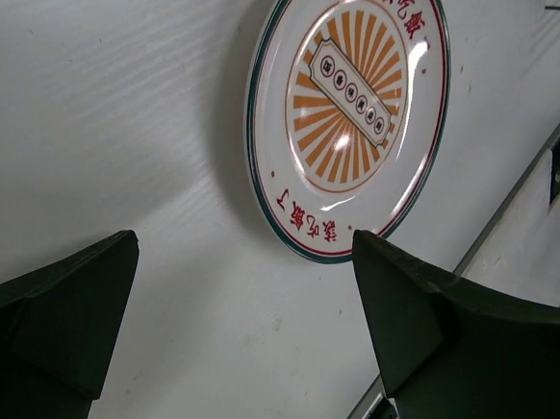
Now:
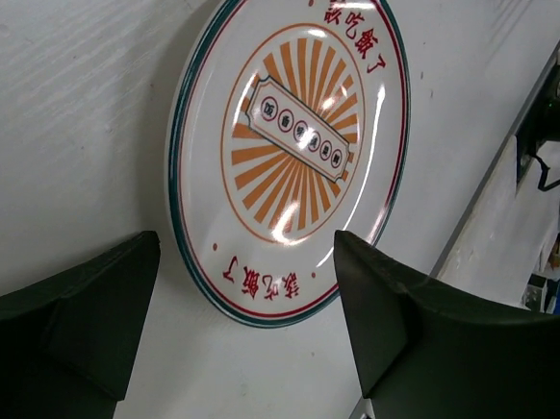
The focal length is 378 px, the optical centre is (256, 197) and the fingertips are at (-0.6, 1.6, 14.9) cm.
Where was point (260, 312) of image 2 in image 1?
[303, 244]
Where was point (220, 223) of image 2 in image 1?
[278, 155]
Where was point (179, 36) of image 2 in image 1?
out of view
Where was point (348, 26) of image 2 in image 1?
[400, 7]
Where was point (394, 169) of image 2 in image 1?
[430, 148]
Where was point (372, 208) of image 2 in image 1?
[404, 180]
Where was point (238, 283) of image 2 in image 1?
[287, 213]
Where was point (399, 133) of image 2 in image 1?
[437, 114]
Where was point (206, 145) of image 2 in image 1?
[275, 86]
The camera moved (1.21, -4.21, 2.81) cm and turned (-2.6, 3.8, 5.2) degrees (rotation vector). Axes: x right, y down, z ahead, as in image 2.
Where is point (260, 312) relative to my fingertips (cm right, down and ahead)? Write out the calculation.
Match in image 1: (303, 244)
Lens distortion: small
With the camera's turn undone = (303, 244) rotated by (2.6, -3.8, -5.2) degrees = (281, 223)
Shift in y = 223 - 312 = -89 px
Pixels from centre = 223 - 197 = 26 px
Depth = (focal length · move down - pixels from centre · move ahead) / shift = (378 · (-4.21) - 26 · 2.81) / (-89) = (-1591.38 - 73.06) / (-89) = -1664.44 / (-89) = 18.7 cm
Right of the camera = (x - centre x) · depth / focal length = (260 - 256) · 18.7 / 378 = 0.2 cm
Down from the camera = (y - centre y) · depth / focal length = (312 - 197) · 18.7 / 378 = 5.7 cm
Offset = (right, down, depth) - fingertips = (0.2, 5.7, 18.7) - (-0.6, 1.6, 14.9) = (0.8, 4.1, 3.8) cm
Between the fingers? no
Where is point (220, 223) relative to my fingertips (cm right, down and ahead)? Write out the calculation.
Match in image 1: (278, 155)
Lens distortion: small
With the camera's turn undone = (278, 155) rotated by (2.6, -3.8, -5.2) degrees = (248, 137)
Shift in y = 137 - 223 = -86 px
Pixels from centre = 137 - 197 = -60 px
Depth = (focal length · move down - pixels from centre · move ahead) / shift = (378 · (-4.21) - (-60) · 2.81) / (-86) = (-1591.38 - (-168.6)) / (-86) = -1422.78 / (-86) = 16.5 cm
Right of the camera = (x - centre x) · depth / focal length = (220 - 256) · 16.5 / 378 = -1.6 cm
Down from the camera = (y - centre y) · depth / focal length = (223 - 197) · 16.5 / 378 = 1.1 cm
Offset = (right, down, depth) - fingertips = (-1.6, 1.1, 16.5) - (-0.6, 1.6, 14.9) = (-1.0, -0.5, 1.6) cm
Between the fingers? maybe
